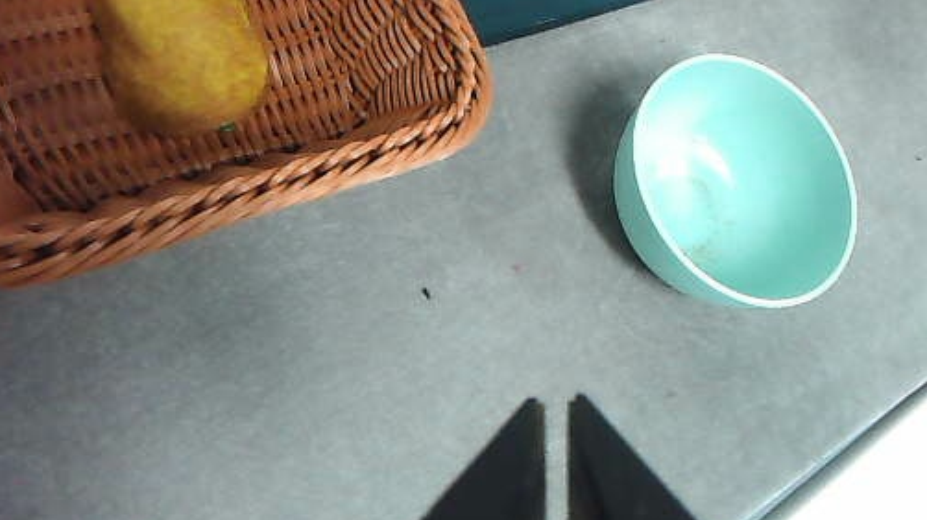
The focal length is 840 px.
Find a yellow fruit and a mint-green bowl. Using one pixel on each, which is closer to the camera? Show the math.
Yellow fruit: pixel (185, 52), depth ~ 28.1 cm
Mint-green bowl: pixel (735, 192), depth ~ 43.6 cm
Depths: 28.1 < 43.6
Closer: yellow fruit
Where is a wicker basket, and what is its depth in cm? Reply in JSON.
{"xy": [67, 192], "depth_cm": 29.7}
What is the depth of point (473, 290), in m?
0.360
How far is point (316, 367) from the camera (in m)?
0.322
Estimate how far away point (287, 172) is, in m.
0.275
